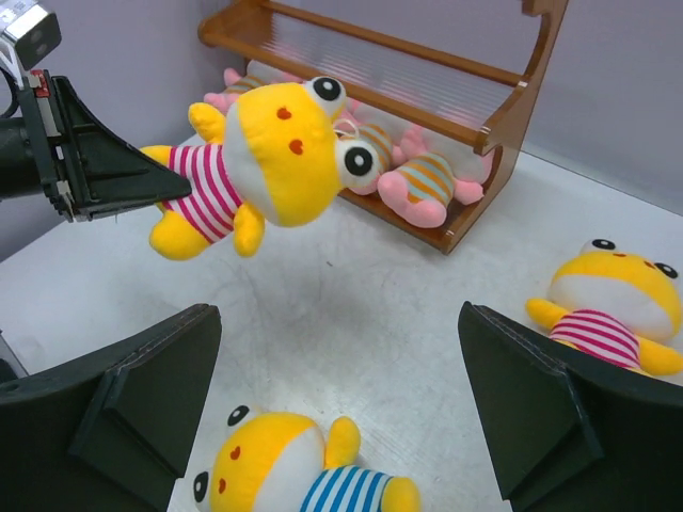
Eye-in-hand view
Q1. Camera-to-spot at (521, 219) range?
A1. Approximately 58.0 cm.

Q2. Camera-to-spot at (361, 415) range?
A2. Approximately 43.8 cm.

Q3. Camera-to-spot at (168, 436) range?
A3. Approximately 10.7 cm.

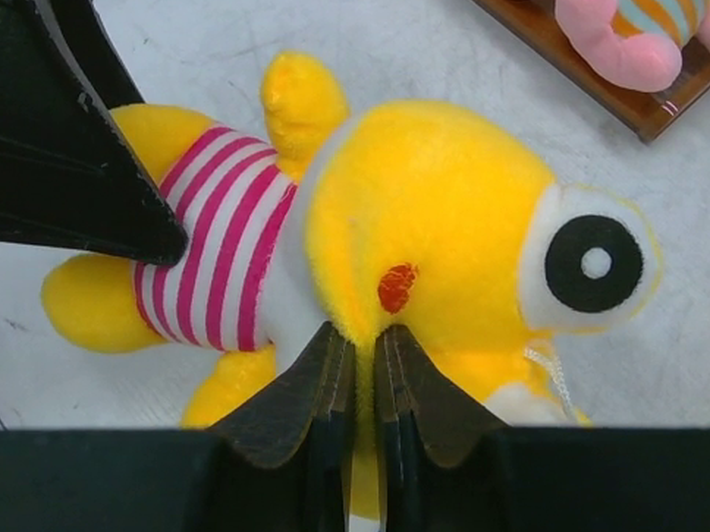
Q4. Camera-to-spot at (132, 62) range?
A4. Approximately 44.8 cm.

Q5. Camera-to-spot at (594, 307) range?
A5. Approximately 14.1 cm.

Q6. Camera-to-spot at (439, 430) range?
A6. Approximately 7.8 cm.

